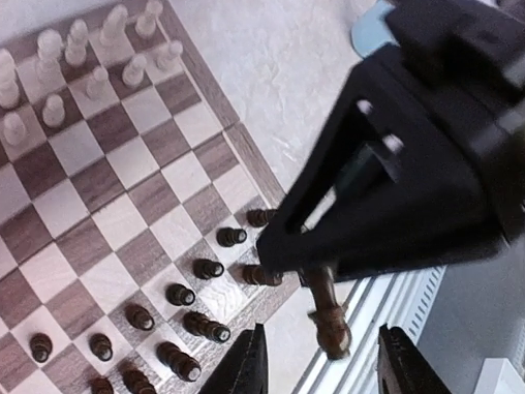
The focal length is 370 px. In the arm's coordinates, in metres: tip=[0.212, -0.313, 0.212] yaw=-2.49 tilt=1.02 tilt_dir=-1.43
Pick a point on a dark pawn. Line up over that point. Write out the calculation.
Dark pawn: at (179, 296)
Where the gripper would land: (163, 313)
Offset right in the image ≈ 0.004 m
Offset up in the image ≈ 0.013 m
Image right, in the arm's axes = (cos(yaw), sin(yaw)) = (cos(-2.49), sin(-2.49)) = (-0.795, -0.606)
Image up, in the arm's axes = (-sin(yaw), cos(yaw)) = (0.606, -0.795)
Move = offset right * image right + offset up * image up = 0.004 * (-0.795, -0.606) + 0.013 * (0.606, -0.795) = (0.005, -0.013) m
Goal = tip + move = (0.212, -0.313) + (0.005, -0.013) = (0.217, -0.326) m
Distance to move = sqrt(0.005^2 + (-0.013)^2) = 0.014 m
Lined up before moving (within 0.02 m)? 0.014 < 0.02, so yes
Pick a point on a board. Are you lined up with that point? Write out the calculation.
Board: at (105, 204)
Where the gripper would land: (163, 313)
Offset right in the image ≈ -0.048 m
Offset up in the image ≈ 0.068 m
Image right, in the arm's axes = (cos(yaw), sin(yaw)) = (cos(-2.49), sin(-2.49)) = (-0.795, -0.606)
Image up, in the arm's axes = (-sin(yaw), cos(yaw)) = (0.606, -0.795)
Move = offset right * image right + offset up * image up = -0.048 * (-0.795, -0.606) + 0.068 * (0.606, -0.795) = (0.079, -0.025) m
Goal = tip + move = (0.212, -0.313) + (0.079, -0.025) = (0.291, -0.338) m
Distance to move = sqrt(0.079^2 + (-0.025)^2) = 0.083 m
Lined up (within 0.02 m)? 0.083 >= 0.02, so no
